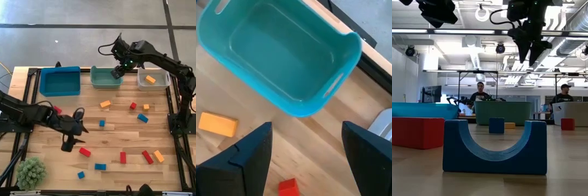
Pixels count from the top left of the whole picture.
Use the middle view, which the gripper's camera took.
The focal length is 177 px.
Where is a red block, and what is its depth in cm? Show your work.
Pixel: (288, 187)
Endpoints: (278, 187), (298, 187)
Span in the image = 298 - 278 = 20 px
True span ~ 3.5 cm
Distance from the camera = focal length * true span / span in the image = 177 * 3.5 / 20 = 31.0 cm
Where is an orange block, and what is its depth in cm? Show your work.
Pixel: (217, 123)
Endpoints: (199, 119), (236, 129)
Span in the image = sqrt((236 - 199)**2 + (129 - 119)**2) = 38 px
True span ~ 6.6 cm
Distance from the camera = focal length * true span / span in the image = 177 * 6.6 / 38 = 30.7 cm
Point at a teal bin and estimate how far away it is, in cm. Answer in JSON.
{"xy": [277, 54], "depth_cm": 31.5}
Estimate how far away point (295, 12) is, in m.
0.299
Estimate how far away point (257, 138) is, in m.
0.083
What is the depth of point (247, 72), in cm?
30.6
